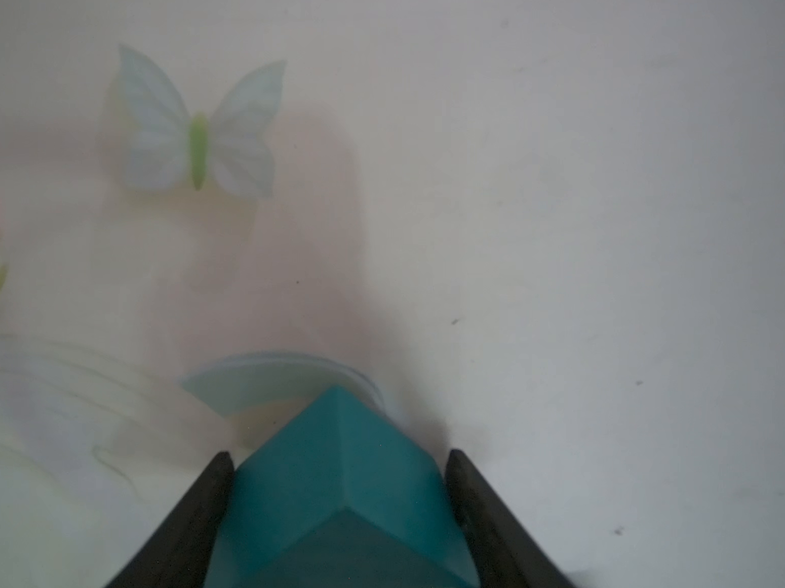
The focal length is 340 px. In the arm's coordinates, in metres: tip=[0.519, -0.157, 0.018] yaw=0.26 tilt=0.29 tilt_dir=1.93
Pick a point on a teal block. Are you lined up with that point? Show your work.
Teal block: pixel (338, 520)
Going straight down, the gripper lands at: (344, 458)
Gap right in the picture ≈ -0.001 m
Gap up in the picture ≈ 0.013 m (as if seen from straight overhead; perspective puts the point's pixel below the landing spot)
Picture right, in the arm's axes = (cos(yaw), sin(yaw)) = (cos(0.26), sin(0.26)) = (0.966, 0.257)
Picture up, in the arm's axes = (-sin(yaw), cos(yaw)) = (-0.257, 0.966)
Move = gap right × picture right + gap up × picture up = -0.001 × (0.966, 0.257) + 0.013 × (-0.257, 0.966) = (-0.004, 0.012) m
Goal = tip + move = (0.519, -0.157) + (-0.004, 0.012) = (0.515, -0.145) m
Length of the move = √((-0.004)² + 0.012²) = 0.013 m
Lined up (within 0.02 m)? 0.013 < 0.02, so yes
